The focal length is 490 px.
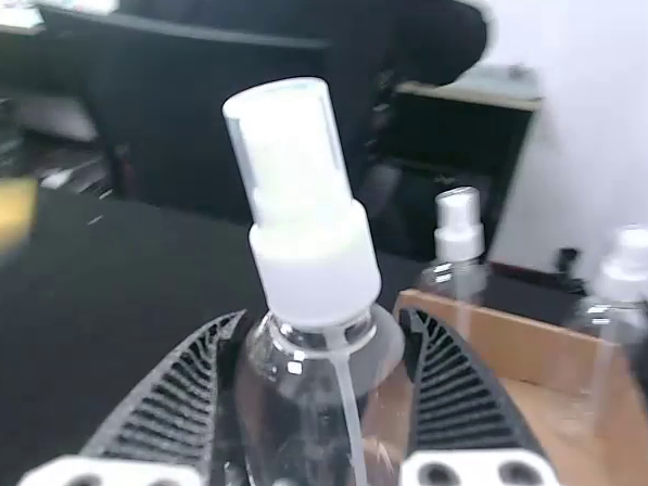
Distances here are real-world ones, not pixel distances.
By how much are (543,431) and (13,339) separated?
36.7 cm

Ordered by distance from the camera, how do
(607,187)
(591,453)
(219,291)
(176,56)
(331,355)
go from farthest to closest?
(607,187)
(176,56)
(219,291)
(591,453)
(331,355)

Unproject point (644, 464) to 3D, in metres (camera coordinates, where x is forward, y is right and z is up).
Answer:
(0.265, 0.173, -0.120)

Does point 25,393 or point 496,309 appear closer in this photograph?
point 25,393

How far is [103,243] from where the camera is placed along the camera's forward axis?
463 mm

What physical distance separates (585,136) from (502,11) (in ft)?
1.19

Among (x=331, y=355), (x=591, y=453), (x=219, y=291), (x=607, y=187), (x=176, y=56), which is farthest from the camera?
(x=607, y=187)

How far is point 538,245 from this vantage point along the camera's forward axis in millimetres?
1408

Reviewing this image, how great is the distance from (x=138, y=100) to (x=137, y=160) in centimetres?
11.1

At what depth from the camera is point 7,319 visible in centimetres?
37.2

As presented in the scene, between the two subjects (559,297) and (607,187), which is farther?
(607,187)

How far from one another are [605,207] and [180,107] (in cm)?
103.2

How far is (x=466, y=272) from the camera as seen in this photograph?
337 millimetres

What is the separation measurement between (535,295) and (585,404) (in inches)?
6.22

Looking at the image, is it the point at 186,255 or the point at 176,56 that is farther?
the point at 176,56

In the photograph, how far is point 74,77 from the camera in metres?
0.77

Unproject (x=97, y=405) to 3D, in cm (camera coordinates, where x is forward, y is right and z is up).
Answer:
(31.1, -14.2, -10.1)

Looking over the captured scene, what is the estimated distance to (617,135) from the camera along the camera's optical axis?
1123 millimetres

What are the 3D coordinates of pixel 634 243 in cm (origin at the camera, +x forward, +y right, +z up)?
(27.5, 17.4, 0.0)

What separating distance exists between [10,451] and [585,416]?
0.35m

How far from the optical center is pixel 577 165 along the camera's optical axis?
1226mm

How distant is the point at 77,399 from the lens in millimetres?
314

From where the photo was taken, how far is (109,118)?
785 millimetres
